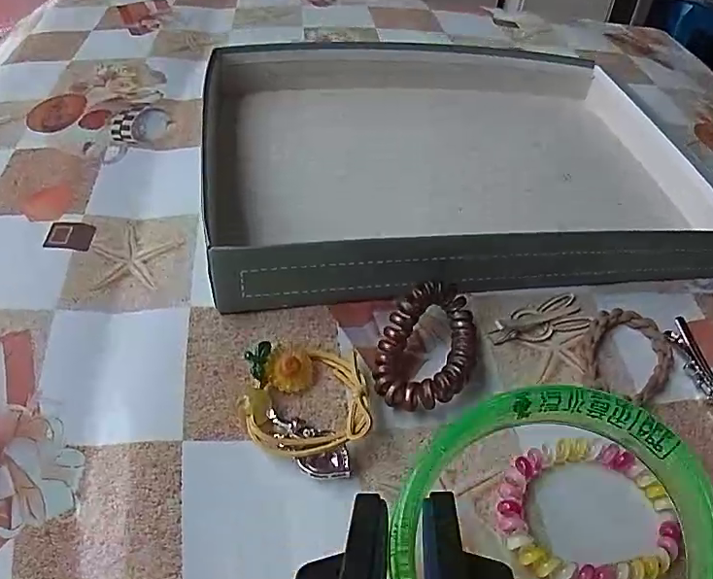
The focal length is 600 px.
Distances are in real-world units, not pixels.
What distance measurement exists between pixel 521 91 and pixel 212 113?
0.239 m

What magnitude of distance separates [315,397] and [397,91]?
26.2 cm

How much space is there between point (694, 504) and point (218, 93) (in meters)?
0.349

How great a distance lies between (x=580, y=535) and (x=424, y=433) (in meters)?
0.071

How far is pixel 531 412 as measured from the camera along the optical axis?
0.140 m

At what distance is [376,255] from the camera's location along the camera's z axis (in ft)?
0.800

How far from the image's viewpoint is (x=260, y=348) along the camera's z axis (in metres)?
0.228

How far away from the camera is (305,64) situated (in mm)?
393

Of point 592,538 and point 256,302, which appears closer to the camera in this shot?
point 592,538

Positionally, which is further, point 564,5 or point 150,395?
point 564,5

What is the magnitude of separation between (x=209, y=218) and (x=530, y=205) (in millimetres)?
177

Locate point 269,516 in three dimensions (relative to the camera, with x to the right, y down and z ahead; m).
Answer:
(-0.031, 0.076, 0.192)

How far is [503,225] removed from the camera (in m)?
0.308

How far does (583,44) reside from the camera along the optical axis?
1.790ft

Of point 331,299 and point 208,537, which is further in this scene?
point 331,299

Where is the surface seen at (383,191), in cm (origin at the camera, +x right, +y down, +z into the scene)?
(1.4, -5.3, 32.1)

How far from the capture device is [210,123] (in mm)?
316

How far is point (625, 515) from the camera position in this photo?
199 mm

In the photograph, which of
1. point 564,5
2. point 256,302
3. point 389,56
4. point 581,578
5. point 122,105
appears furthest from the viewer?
point 564,5

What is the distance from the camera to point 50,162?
31.9 cm

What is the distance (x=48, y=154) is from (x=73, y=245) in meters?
0.091

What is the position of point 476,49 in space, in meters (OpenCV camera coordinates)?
(0.084, -0.178, 0.410)

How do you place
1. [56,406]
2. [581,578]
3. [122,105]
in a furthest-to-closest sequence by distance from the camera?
[122,105], [56,406], [581,578]
